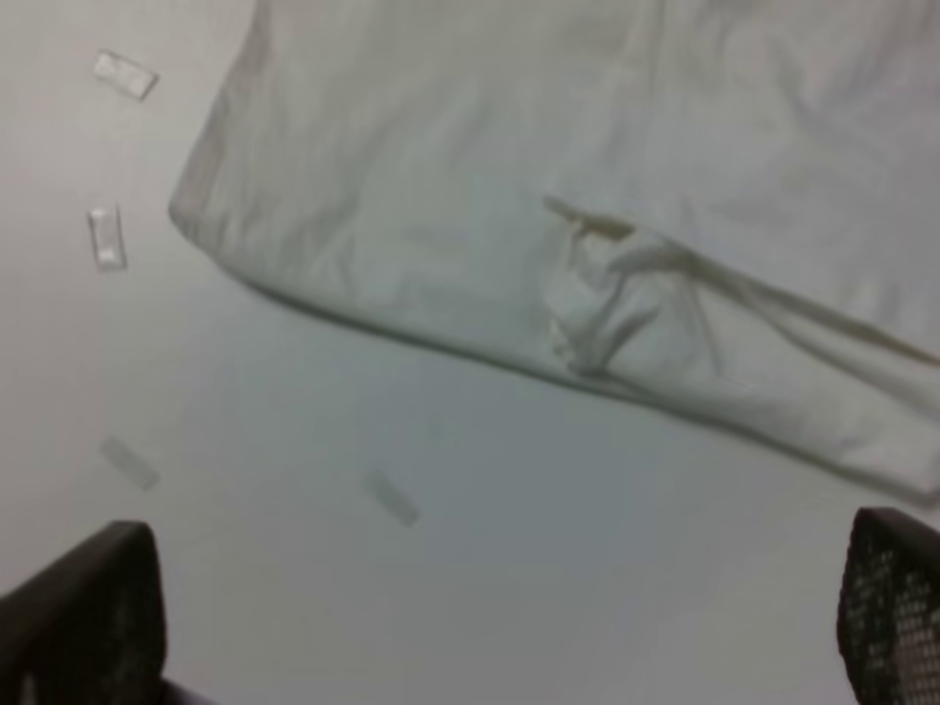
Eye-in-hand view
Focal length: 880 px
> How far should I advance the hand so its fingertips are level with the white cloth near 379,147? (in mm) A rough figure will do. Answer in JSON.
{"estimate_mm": 316}
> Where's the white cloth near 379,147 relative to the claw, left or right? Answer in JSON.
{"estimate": "left"}
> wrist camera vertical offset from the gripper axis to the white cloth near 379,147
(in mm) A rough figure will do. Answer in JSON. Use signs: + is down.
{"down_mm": -8}
